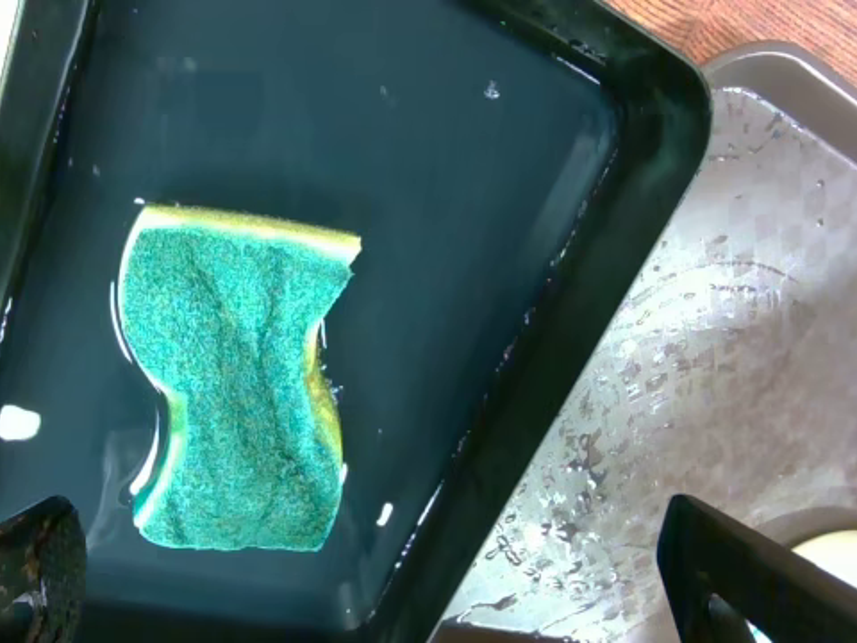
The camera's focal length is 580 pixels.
What's the along-axis gap between the gripper tips and the green sponge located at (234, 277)? Measure in centimetres.
Answer: 8.6 cm
In the wrist cam view, is the green sponge up or down from where the gripper points, and by how much? Measure in centimetres.
Answer: up: 1.0 cm
The gripper needs to line up with the green sponge; what side-to-side move does that take? Measure in centimetres.
Answer: left: 3.9 cm
